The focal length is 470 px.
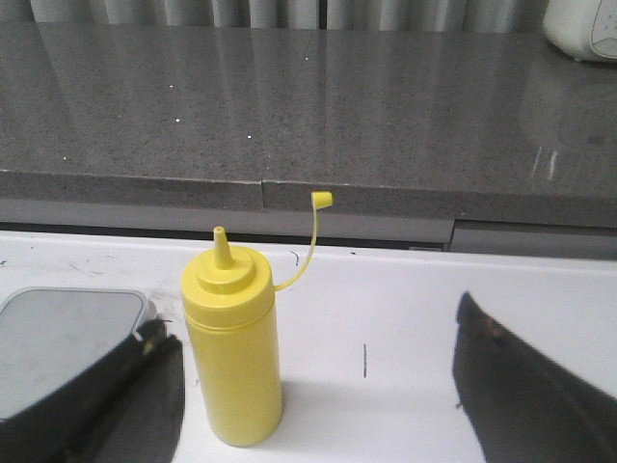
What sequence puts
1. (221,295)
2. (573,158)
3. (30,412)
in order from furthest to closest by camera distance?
1. (573,158)
2. (221,295)
3. (30,412)

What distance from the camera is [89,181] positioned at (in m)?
0.55

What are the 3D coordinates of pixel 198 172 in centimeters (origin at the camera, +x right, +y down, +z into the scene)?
(-12.5, -5.6, 55.0)

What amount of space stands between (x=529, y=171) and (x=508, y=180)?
0.04 meters

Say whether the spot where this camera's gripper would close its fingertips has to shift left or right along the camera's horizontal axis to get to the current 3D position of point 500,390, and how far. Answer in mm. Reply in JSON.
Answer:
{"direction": "right", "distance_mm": 34}

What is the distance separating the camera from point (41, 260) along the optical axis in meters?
0.57

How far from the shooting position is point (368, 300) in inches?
20.23

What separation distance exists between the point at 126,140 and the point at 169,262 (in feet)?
0.57

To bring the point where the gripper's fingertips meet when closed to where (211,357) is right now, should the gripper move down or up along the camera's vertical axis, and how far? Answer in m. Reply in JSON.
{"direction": "down", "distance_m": 0.058}

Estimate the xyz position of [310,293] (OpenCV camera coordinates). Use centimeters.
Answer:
(0.6, 8.1, 52.2)

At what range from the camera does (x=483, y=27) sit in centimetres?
101.2

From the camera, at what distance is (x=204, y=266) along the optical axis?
0.30 meters

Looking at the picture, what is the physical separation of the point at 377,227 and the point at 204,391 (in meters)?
0.29

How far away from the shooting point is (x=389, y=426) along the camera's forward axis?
400 mm

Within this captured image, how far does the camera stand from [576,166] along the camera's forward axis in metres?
0.56

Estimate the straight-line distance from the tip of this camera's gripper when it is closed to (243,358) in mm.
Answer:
212

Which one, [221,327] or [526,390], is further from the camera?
[221,327]

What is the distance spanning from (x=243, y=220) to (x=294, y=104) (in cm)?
21.9

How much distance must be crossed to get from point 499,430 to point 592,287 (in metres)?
0.52

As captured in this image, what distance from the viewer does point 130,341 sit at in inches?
3.87

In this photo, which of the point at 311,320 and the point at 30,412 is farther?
the point at 311,320

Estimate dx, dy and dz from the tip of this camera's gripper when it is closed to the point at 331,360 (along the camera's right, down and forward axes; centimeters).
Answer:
(2.1, 10.1, 33.6)

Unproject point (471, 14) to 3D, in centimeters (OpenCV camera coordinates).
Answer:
(34.9, -43.1, 100.6)

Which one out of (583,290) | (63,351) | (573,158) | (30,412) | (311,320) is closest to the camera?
(30,412)

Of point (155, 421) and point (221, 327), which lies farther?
point (221, 327)

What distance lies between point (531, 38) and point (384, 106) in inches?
18.94

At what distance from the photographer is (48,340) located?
0.42 meters
